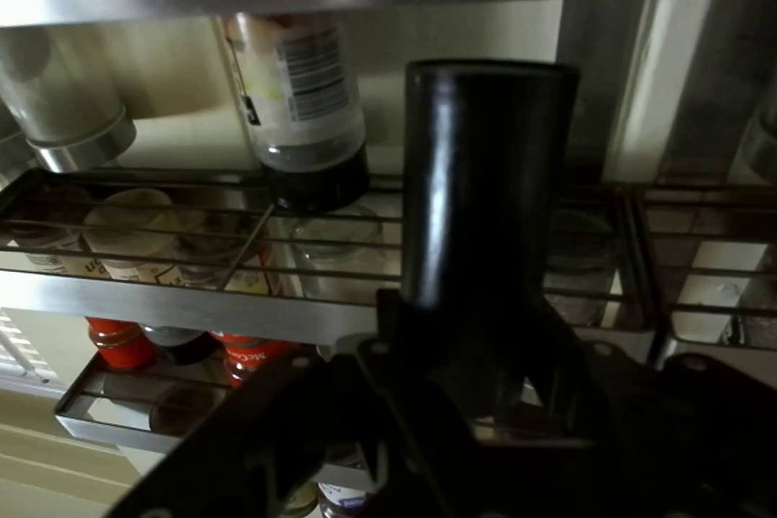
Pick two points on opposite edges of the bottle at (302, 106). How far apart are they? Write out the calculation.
Real span ~ 4.1 cm
Edge pixels: (246, 121), (357, 93)
Span in pixels = sqrt((357 - 246)**2 + (121 - 93)**2) = 114 px
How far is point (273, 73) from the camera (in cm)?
17.2
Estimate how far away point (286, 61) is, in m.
0.170
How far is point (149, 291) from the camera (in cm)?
21.1
